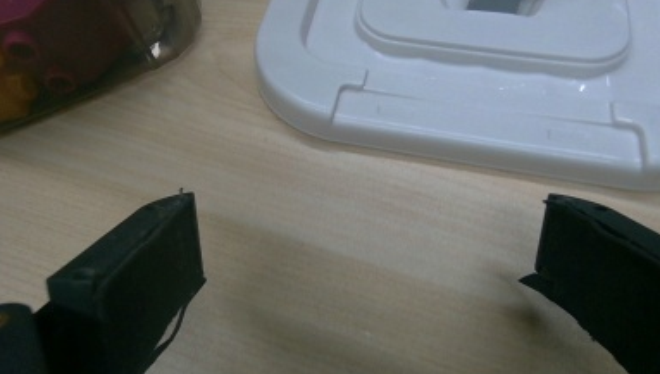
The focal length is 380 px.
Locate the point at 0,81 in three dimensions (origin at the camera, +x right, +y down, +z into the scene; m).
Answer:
(-0.115, -0.037, 0.131)

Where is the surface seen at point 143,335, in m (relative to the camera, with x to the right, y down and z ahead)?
(-0.032, 0.025, 0.064)

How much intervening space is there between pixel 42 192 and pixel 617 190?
0.191 metres

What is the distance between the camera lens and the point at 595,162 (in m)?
0.110

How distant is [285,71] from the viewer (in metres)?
0.130

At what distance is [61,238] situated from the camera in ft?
0.401

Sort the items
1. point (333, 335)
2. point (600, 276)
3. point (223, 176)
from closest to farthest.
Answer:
point (600, 276)
point (333, 335)
point (223, 176)

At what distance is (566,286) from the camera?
0.253 ft

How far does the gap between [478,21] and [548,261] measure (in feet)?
0.310

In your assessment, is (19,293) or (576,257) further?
(19,293)

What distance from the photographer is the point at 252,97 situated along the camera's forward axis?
0.469 feet

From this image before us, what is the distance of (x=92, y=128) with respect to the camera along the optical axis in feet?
0.467

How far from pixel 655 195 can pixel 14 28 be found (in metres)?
0.213

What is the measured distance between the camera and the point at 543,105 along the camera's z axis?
123 millimetres

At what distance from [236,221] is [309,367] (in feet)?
0.160

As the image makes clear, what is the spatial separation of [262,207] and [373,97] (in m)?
0.052

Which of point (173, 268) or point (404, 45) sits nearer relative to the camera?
point (173, 268)

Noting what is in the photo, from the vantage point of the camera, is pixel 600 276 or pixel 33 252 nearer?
pixel 600 276

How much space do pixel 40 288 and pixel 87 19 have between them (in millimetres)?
93

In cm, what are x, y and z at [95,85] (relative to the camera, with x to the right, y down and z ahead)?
(-9.3, -4.0, 14.9)

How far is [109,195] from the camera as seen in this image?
0.421 feet

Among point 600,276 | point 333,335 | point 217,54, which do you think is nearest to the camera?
point 600,276

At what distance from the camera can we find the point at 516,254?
0.357ft
